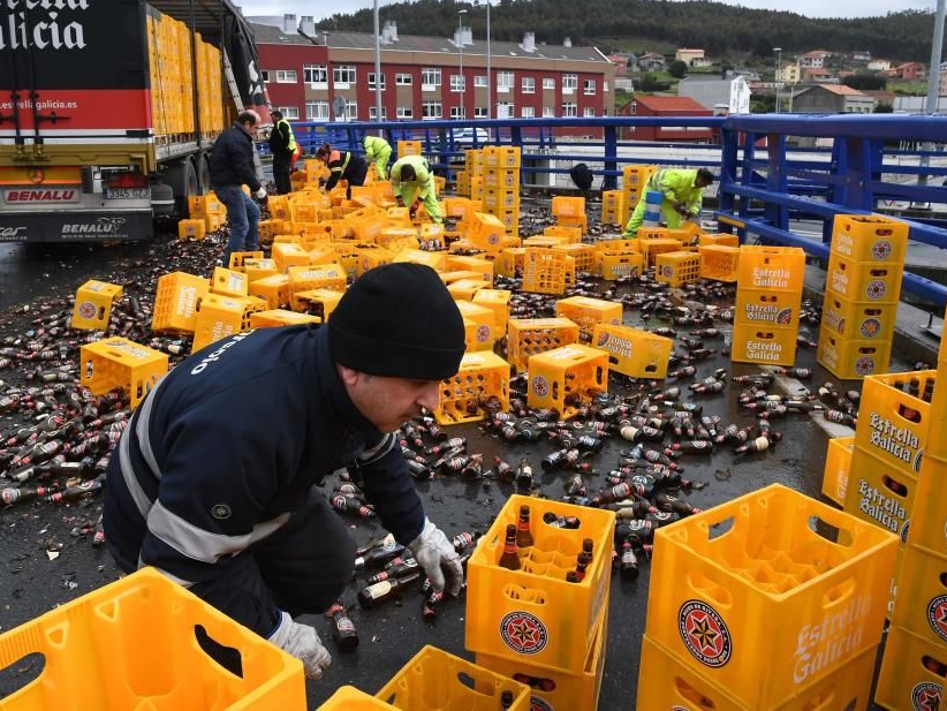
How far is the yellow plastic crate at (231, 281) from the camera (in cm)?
789.8
